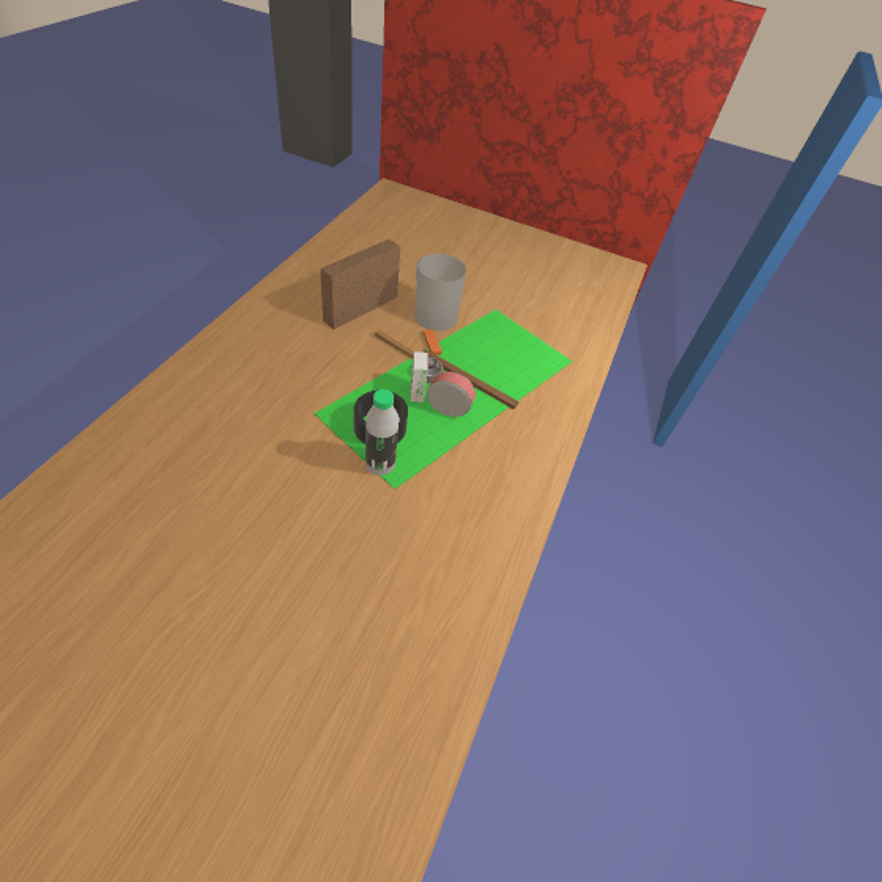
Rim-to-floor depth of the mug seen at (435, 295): 11.8 cm
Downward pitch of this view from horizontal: 50 degrees
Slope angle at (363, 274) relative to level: 90 degrees
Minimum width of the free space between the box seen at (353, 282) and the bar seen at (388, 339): 6.7 cm
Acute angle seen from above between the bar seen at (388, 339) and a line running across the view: 37 degrees
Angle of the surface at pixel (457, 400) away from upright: 1 degree
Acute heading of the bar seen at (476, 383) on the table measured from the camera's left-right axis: 35 degrees
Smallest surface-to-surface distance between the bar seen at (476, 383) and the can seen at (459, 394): 6.1 cm
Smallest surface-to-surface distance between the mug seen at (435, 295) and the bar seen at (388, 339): 8.5 cm
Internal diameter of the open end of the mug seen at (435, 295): 9.6 cm
